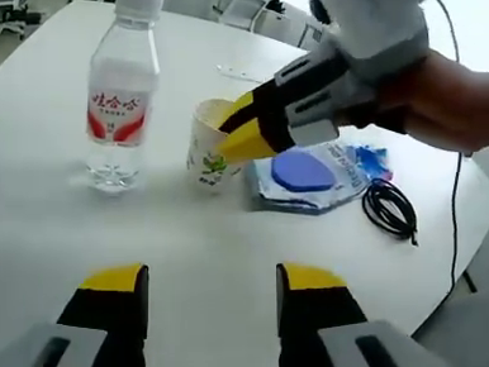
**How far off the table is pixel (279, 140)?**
10.9 cm.

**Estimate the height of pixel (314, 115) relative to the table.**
13.9 cm.

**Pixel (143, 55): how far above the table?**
13.2 cm.

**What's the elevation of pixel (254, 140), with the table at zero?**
9.9 cm.

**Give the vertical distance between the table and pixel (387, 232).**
0.0 cm.

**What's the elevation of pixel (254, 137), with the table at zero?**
10.1 cm.

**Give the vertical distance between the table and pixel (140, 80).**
11.5 cm.

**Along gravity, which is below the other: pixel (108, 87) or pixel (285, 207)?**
Pixel (285, 207).

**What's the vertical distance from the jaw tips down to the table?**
8.5 cm.

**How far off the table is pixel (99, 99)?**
9.7 cm.

